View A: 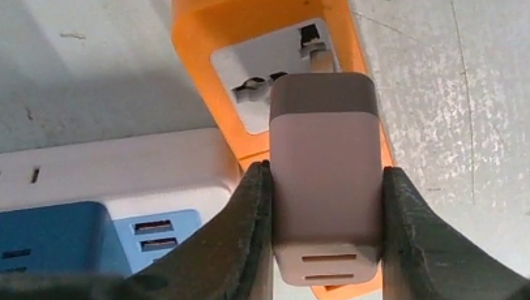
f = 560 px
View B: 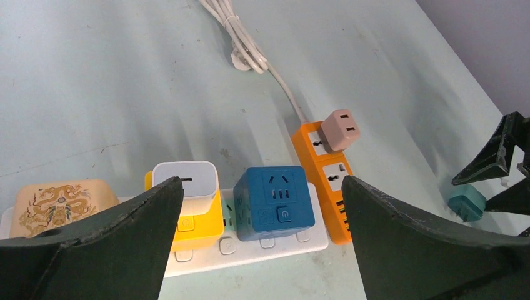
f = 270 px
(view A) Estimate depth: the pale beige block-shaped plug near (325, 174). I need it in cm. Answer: About 12.8 cm from the camera.
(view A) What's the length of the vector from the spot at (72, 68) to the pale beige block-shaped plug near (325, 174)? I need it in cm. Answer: 10.6 cm
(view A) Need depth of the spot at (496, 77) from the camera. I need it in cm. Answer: Estimated at 21.0 cm.
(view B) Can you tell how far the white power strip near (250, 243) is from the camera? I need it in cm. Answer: Maybe 27.5 cm.
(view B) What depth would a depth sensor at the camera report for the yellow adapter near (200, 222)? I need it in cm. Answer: 21.1 cm.
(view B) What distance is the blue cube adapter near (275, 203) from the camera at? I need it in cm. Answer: Roughly 23.8 cm from the viewpoint.
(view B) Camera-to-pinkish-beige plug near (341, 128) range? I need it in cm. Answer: It's 31.7 cm away.
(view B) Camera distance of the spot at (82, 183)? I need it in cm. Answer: Approximately 19.9 cm.
